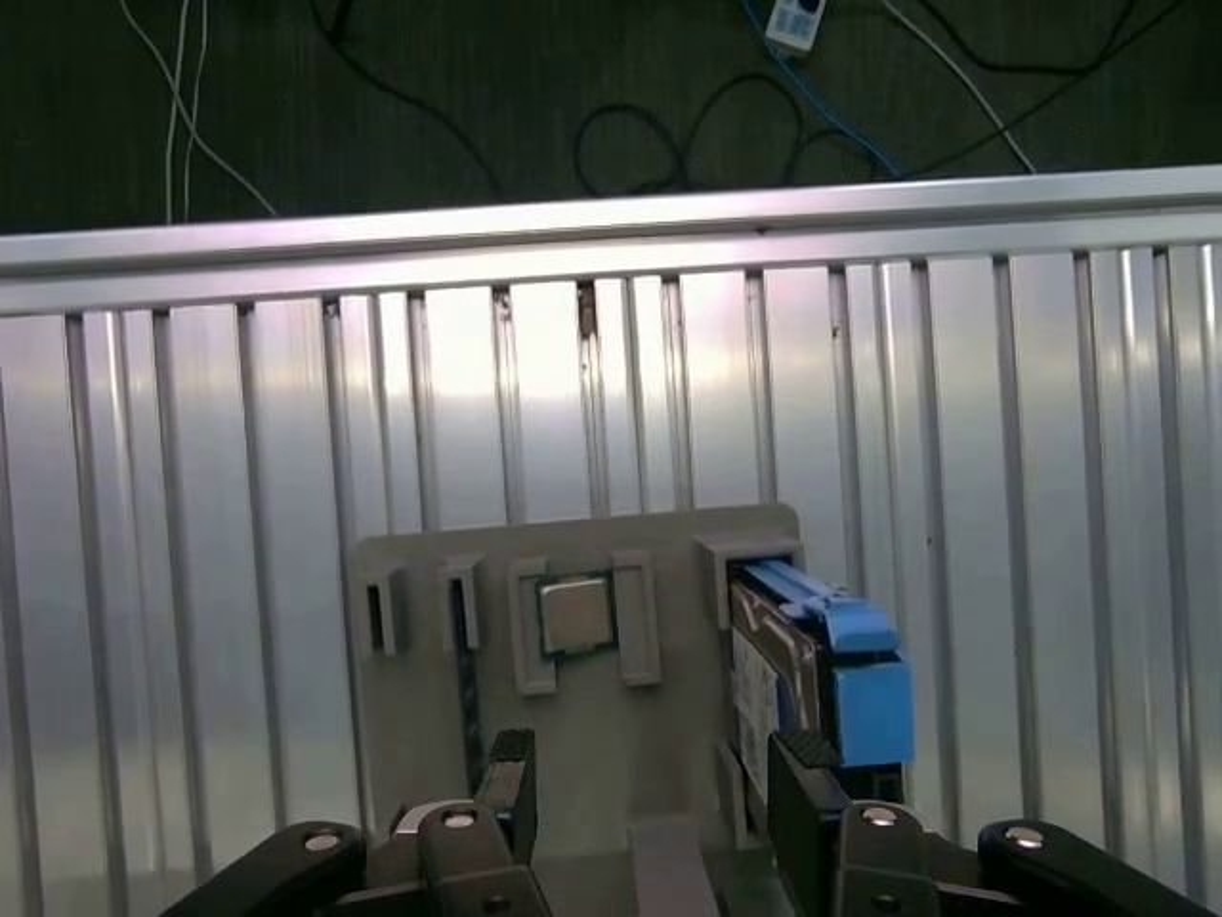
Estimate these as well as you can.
Question: From the camera's view, does putting your hand on the left side of the square chip seen at (x=573, y=618) and pushing move the square chip seen at (x=573, y=618) toward the disk seen at (x=814, y=661)?
A) yes B) no
Answer: A

Question: If the column index for the square chip seen at (x=573, y=618) were accidentally copied from the disk seen at (x=814, y=661), would it be too large or too small, with columns numbered left to right?
A) too small B) too large
Answer: B

Question: Does the square chip seen at (x=573, y=618) fall short of being as far from the camera as the disk seen at (x=814, y=661)?
A) yes B) no
Answer: B

